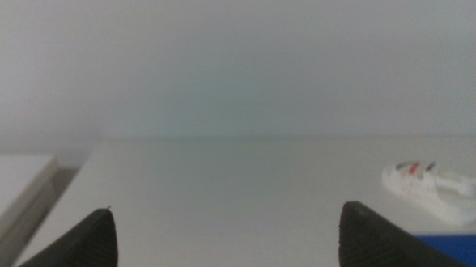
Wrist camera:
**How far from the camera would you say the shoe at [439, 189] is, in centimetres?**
45.8cm.

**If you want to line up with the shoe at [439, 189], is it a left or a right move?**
Right.

